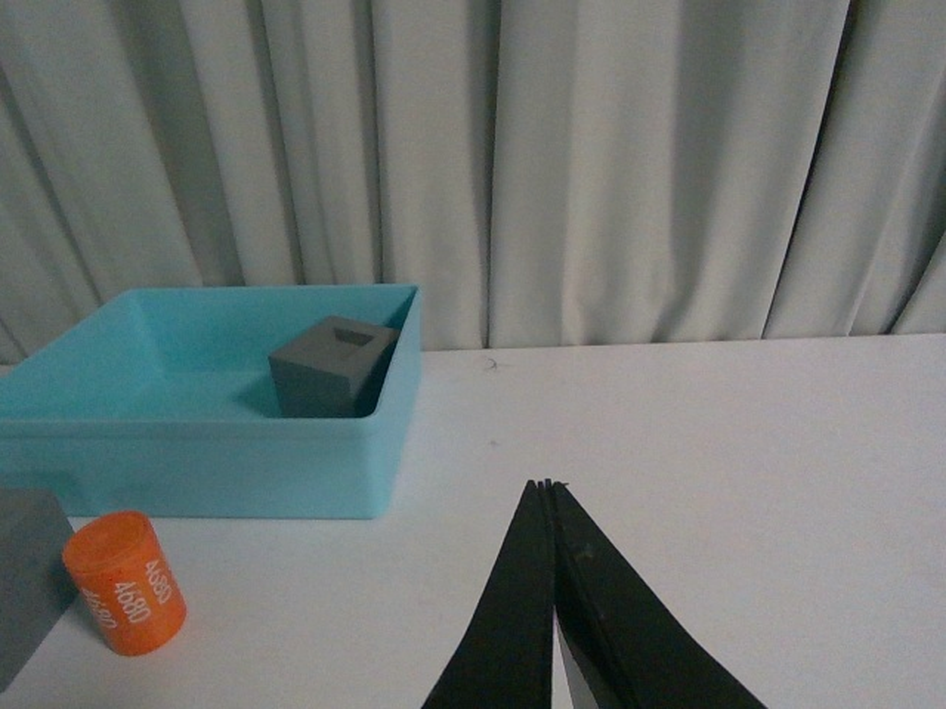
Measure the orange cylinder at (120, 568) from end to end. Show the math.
Real size: about 9.0 cm
Edges: (94, 520), (162, 643)
Apparent size = sqrt((162 - 94)^2 + (643 - 520)^2) = 141 px
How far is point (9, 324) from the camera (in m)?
0.670
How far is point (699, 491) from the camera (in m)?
0.485
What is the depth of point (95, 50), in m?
0.512
